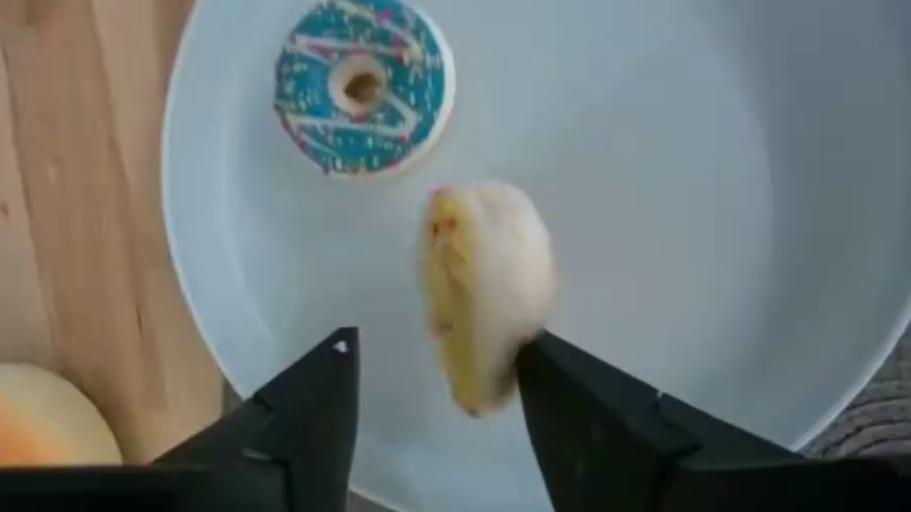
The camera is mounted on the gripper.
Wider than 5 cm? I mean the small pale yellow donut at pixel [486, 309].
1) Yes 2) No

2

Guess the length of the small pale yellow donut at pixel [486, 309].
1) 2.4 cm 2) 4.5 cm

2

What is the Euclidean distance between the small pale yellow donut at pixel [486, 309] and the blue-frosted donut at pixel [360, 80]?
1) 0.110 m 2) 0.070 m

2

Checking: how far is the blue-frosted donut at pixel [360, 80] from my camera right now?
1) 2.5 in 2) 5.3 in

2

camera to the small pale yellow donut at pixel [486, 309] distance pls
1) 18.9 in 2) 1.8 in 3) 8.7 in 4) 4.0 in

4

